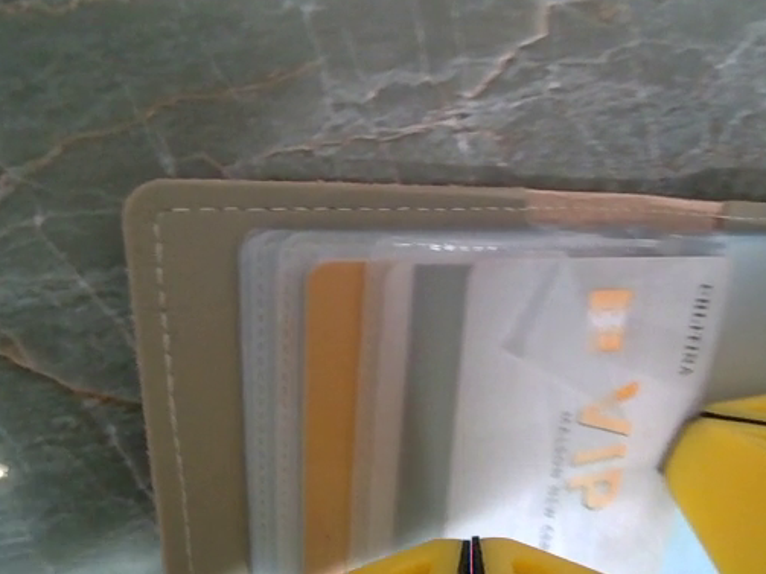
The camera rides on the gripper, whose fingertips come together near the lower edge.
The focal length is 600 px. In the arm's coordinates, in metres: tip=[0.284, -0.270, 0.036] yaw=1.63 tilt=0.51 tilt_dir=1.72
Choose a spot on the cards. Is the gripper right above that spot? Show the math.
Cards: pixel (440, 419)
Going straight down, the gripper lands at: (437, 522)
Offset right in the picture ≈ 0.002 m
Offset up in the picture ≈ 0.020 m
Picture right, in the arm's axes = (cos(yaw), sin(yaw)) = (cos(1.63), sin(1.63)) = (-0.059, 0.998)
Picture up, in the arm's axes = (-sin(yaw), cos(yaw)) = (-0.998, -0.059)
Move = offset right × picture right + offset up × picture up = 0.002 × (-0.059, 0.998) + 0.020 × (-0.998, -0.059) = (-0.020, 0.001) m
Target = tip + move = (0.284, -0.270) + (-0.020, 0.001) = (0.264, -0.269) m
Distance to move = √((-0.020)² + 0.001²) = 0.02002 m
Lined up (within 0.02 m)? 0.02002 ≥ 0.02, so no
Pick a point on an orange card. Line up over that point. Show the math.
Orange card: pixel (334, 419)
Going straight down, the gripper lands at: (437, 522)
Offset right in the picture ≈ -0.014 m
Offset up in the picture ≈ 0.023 m
Picture right, in the arm's axes = (cos(yaw), sin(yaw)) = (cos(1.63), sin(1.63)) = (-0.059, 0.998)
Picture up, in the arm's axes = (-sin(yaw), cos(yaw)) = (-0.998, -0.059)
Move = offset right × picture right + offset up × picture up = -0.014 × (-0.059, 0.998) + 0.023 × (-0.998, -0.059) = (-0.022, -0.015) m
Target = tip + move = (0.284, -0.270) + (-0.022, -0.015) = (0.262, -0.285) m
Distance to move = √((-0.022)² + (-0.015)²) = 0.027 m
Lined up to begin with (within 0.02 m)? 0.027 ≥ 0.02, so no
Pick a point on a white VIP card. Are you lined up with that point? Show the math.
White VIP card: pixel (593, 434)
Going straight down, the gripper lands at: (437, 522)
Offset right in the picture ≈ 0.032 m
Offset up in the picture ≈ 0.009 m
Picture right, in the arm's axes = (cos(yaw), sin(yaw)) = (cos(1.63), sin(1.63)) = (-0.059, 0.998)
Picture up, in the arm's axes = (-sin(yaw), cos(yaw)) = (-0.998, -0.059)
Move = offset right × picture right + offset up × picture up = 0.032 × (-0.059, 0.998) + 0.009 × (-0.998, -0.059) = (-0.011, 0.031) m
Target = tip + move = (0.284, -0.270) + (-0.011, 0.031) = (0.273, -0.239) m
Distance to move = √((-0.011)² + 0.031²) = 0.033 m
Lined up (within 0.02 m)? 0.033 ≥ 0.02, so no
